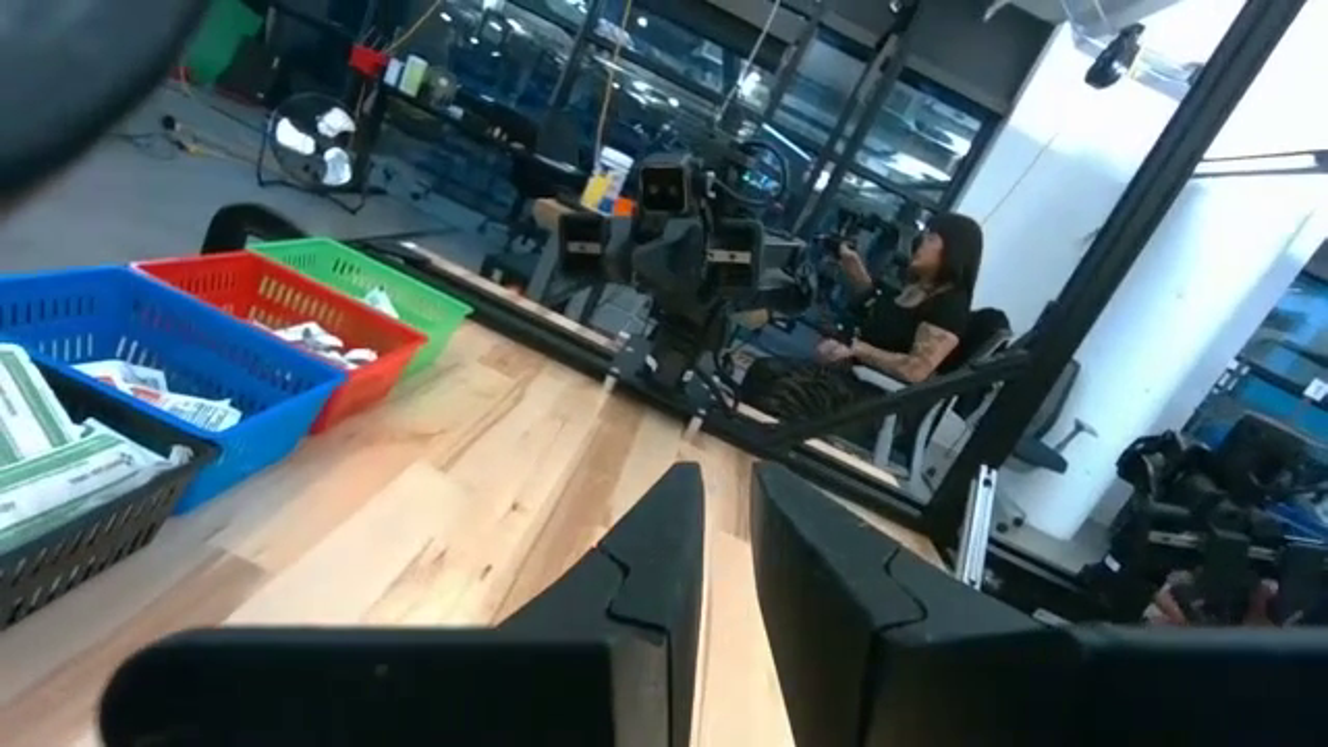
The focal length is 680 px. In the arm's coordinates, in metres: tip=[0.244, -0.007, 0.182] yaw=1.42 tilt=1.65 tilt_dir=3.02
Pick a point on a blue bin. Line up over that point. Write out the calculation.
Blue bin: at (98, 312)
Spot straight below the gripper: below the picture
Gap right in the picture ~ -0.305 m
Gap up in the picture ~ 0.279 m
Picture right, in the arm's axes = (cos(yaw), sin(yaw)) = (cos(1.42), sin(1.42)) = (0.150, 0.989)
Picture up, in the arm's axes = (-sin(yaw), cos(yaw)) = (-0.989, 0.150)
Move = gap right * picture right + gap up * picture up = -0.305 * (0.150, 0.989) + 0.279 * (-0.989, 0.150) = (-0.322, -0.260) m
New position = tip + move = (0.244, -0.007) + (-0.322, -0.260) = (-0.078, -0.267) m
Distance to move = sqrt((-0.322)**2 + (-0.260)**2) = 0.414 m
Lined up to begin with (within 0.02 m)? 0.414 >= 0.02, so no
